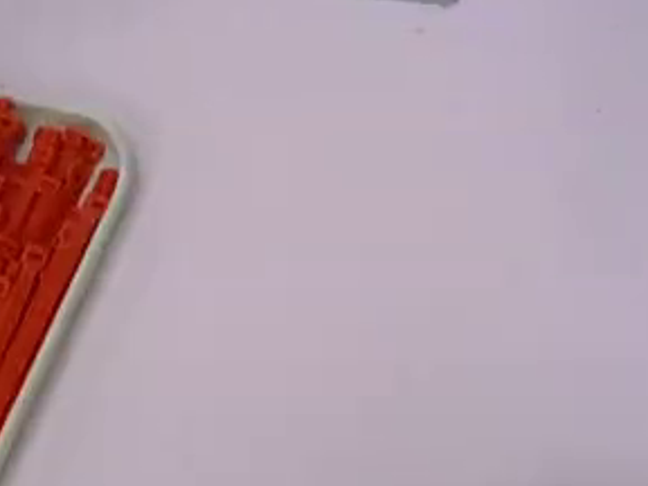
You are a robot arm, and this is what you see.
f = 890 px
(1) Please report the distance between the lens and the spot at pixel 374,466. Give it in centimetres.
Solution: 30.2 cm.
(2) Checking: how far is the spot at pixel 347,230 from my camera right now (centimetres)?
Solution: 34.5 cm.
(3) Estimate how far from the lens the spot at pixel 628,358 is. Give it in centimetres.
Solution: 31.1 cm.
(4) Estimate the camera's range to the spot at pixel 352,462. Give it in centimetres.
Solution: 30.3 cm.
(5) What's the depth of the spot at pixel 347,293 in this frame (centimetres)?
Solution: 33.3 cm.
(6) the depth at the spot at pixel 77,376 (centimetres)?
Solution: 32.8 cm.
